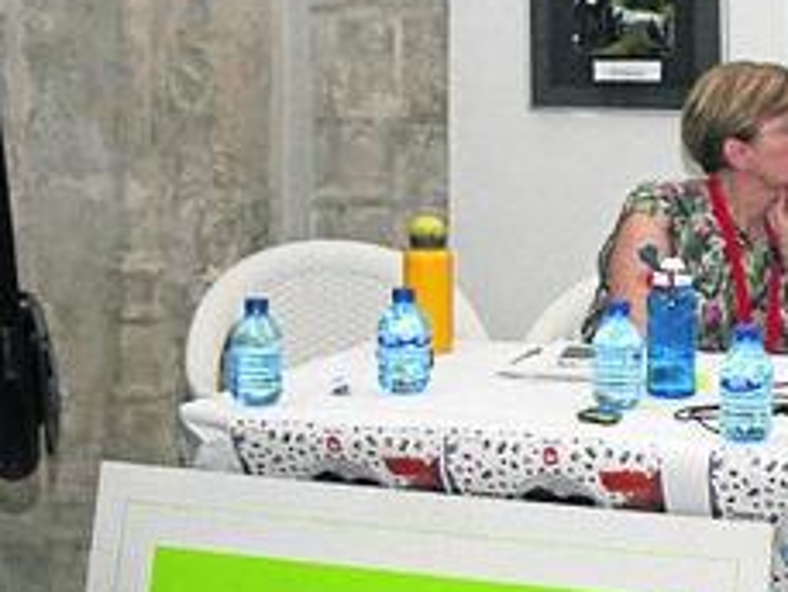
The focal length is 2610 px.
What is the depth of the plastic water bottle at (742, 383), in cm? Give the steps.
Opposite edges: (747, 323), (746, 444)
Physical size ≈ 16.3 cm
Apparent size = √((747 - 746)² + (444 - 323)²) = 121 px
Depth = focal length × physical size / apparent size = 2610 × 16.3 / 121 = 351.6 cm
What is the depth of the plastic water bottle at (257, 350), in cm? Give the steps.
Opposite edges: (253, 294), (253, 407)
Physical size ≈ 16.4 cm
Apparent size = 407 - 294 = 113 px
Depth = focal length × physical size / apparent size = 2610 × 16.4 / 113 = 378.8 cm
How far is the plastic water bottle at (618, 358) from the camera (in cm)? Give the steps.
Opposite edges: (618, 301), (620, 417)
Physical size ≈ 16.6 cm
Apparent size = √((620 - 618)² + (417 - 301)²) = 116 px
Depth = focal length × physical size / apparent size = 2610 × 16.6 / 116 = 373.5 cm
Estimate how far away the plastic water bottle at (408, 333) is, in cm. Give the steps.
Opposite edges: (405, 285), (404, 395)
Physical size ≈ 16.3 cm
Apparent size = √((405 - 404)² + (395 - 285)²) = 110 px
Depth = focal length × physical size / apparent size = 2610 × 16.3 / 110 = 386.8 cm
